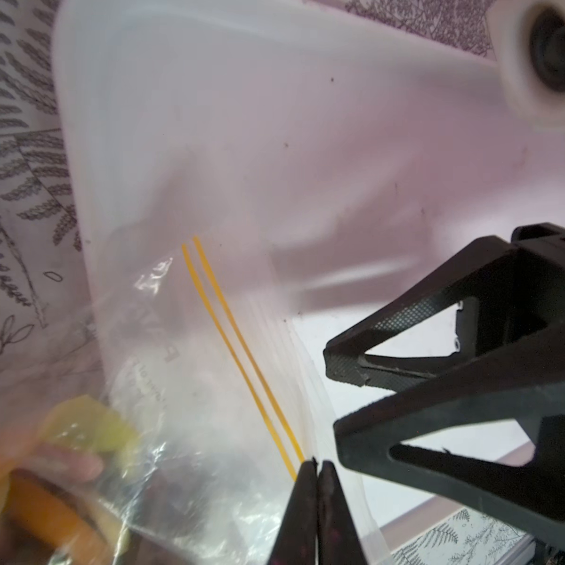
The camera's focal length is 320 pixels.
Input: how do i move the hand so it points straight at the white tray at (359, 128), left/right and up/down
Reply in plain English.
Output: The offset is 1.7 cm to the right and 8.6 cm up.
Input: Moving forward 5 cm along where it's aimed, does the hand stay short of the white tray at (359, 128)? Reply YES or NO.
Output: YES
